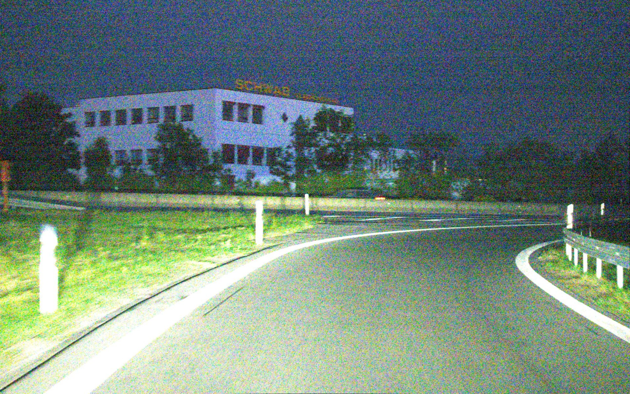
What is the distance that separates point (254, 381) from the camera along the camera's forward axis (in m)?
8.70

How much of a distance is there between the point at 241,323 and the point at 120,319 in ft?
4.60

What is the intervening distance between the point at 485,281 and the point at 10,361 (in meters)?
11.1

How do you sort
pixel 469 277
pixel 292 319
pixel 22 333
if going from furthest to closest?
pixel 469 277 > pixel 292 319 > pixel 22 333

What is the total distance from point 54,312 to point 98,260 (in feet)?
24.9

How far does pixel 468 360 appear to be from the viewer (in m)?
10.1

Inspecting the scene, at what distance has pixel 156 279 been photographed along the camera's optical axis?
16.9 m

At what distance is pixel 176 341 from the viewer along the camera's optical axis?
35.1ft

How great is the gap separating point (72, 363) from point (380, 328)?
4.06 meters

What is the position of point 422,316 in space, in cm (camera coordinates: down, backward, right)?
(147, -1348, 131)

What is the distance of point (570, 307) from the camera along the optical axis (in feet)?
50.1

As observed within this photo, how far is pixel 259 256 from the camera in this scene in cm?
2268

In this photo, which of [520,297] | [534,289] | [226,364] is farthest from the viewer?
[534,289]

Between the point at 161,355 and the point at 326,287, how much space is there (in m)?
7.20

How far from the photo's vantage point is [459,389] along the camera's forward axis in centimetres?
868

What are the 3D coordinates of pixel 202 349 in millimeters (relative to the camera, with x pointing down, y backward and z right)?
(1404, -10135, -996)

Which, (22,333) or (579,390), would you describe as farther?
(22,333)

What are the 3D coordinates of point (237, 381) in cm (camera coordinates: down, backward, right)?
(144, -865, -58)

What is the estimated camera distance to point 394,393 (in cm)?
832

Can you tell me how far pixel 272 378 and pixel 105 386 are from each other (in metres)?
1.33

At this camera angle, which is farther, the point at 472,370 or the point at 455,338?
the point at 455,338

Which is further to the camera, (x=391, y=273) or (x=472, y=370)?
(x=391, y=273)

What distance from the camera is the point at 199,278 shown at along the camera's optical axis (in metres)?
17.8
